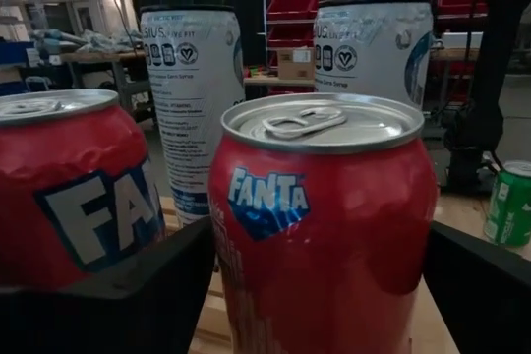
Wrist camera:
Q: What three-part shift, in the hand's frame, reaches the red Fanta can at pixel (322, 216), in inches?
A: 0.2 in left, then 0.9 in up, then 1.3 in back
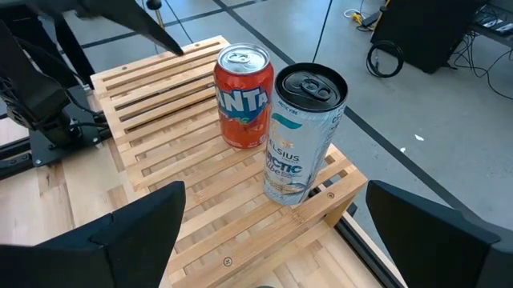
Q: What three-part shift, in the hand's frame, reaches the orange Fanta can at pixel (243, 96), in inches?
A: 0.9 in left, then 0.3 in up, then 6.8 in forward
